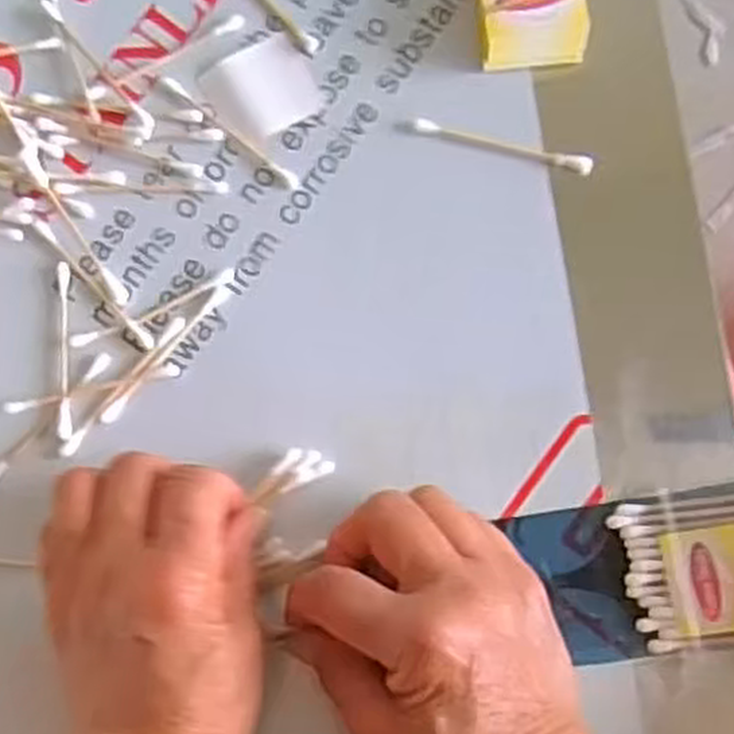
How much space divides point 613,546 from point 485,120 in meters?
0.181

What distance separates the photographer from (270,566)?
1.223 ft

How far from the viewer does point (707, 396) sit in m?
0.381

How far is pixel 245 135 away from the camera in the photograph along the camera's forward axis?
411 mm

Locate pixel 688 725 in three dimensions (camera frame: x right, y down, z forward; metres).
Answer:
(0.121, 0.135, 0.357)

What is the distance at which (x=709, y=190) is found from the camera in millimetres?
867

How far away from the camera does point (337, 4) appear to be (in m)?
0.423

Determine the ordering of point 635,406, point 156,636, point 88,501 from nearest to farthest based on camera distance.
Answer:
1. point 156,636
2. point 88,501
3. point 635,406

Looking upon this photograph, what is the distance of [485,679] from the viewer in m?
0.315

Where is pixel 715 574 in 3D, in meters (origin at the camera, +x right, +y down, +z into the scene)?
(0.130, 0.077, 0.359)

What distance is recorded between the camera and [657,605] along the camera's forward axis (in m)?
0.363

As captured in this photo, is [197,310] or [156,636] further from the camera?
[197,310]

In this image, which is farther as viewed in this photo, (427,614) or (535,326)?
(535,326)

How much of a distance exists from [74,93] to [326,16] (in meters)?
0.111

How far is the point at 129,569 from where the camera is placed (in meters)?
0.318

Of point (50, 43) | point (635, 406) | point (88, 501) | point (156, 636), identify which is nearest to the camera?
point (156, 636)

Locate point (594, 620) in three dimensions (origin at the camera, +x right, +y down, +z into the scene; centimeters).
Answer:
(8.8, 9.8, 37.0)

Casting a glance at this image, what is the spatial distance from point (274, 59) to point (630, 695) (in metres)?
0.295

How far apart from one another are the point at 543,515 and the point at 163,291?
17.9 centimetres

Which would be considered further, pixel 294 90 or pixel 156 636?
pixel 294 90

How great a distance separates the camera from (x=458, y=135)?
40.9cm

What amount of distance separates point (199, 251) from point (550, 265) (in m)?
0.144

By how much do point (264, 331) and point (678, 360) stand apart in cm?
16.5
